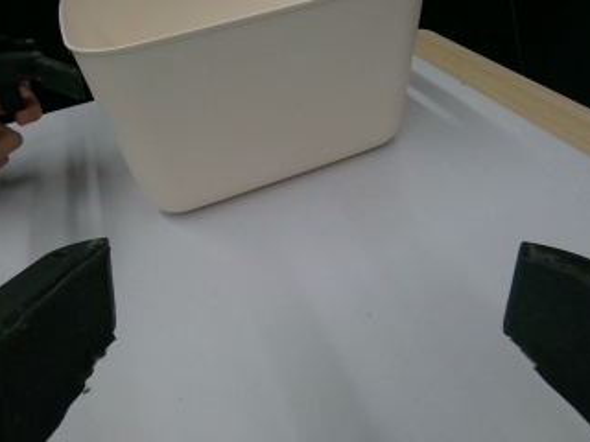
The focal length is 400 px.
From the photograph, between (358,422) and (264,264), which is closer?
(358,422)

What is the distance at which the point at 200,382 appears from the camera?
23.7cm

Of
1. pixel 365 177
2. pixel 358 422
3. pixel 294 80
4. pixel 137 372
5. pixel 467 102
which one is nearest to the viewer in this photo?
pixel 358 422

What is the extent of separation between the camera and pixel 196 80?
0.256 meters

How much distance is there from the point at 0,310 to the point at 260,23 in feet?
0.781

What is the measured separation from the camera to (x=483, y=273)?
0.273m

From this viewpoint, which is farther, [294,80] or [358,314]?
[294,80]

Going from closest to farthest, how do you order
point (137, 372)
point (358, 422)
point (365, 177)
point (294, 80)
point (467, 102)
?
point (358, 422) → point (137, 372) → point (294, 80) → point (365, 177) → point (467, 102)

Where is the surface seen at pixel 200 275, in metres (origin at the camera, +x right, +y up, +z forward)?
(-0.071, -0.040, 0.293)

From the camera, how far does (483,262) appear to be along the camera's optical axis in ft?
0.917

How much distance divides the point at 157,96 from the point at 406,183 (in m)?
0.208

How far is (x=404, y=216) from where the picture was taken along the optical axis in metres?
0.317

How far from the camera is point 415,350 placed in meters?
0.239

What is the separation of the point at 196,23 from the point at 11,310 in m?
0.411

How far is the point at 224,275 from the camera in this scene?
0.291 m

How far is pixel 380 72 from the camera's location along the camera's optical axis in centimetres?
31.9

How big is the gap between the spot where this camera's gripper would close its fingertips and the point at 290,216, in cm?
21.5

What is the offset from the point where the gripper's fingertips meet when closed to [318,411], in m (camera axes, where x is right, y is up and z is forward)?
(0.011, -0.098, 0.107)

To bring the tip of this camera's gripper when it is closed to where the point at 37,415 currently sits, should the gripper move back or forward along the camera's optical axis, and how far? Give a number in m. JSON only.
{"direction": "back", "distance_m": 0.052}

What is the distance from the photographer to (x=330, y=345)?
247 mm

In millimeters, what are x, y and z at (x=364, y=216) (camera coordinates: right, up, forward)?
(54, 4, 320)

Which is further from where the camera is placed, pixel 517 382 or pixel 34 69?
pixel 34 69

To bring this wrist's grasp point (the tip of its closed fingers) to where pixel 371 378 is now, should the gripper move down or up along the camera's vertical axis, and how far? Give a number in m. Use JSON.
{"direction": "down", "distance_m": 0.083}

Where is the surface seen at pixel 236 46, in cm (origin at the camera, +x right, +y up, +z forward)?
(-3.7, 11.1, 25.3)

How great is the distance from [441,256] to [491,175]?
0.102m

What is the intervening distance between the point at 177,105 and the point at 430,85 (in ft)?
0.994

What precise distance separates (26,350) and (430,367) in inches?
8.62
